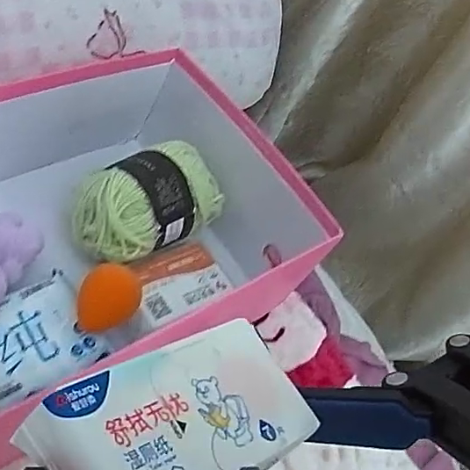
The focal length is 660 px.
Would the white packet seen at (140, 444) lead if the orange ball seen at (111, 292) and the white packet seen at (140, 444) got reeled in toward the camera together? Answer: Yes
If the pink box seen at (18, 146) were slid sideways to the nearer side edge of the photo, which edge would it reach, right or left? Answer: Left
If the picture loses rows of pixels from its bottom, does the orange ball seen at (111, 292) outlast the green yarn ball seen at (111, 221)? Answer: No
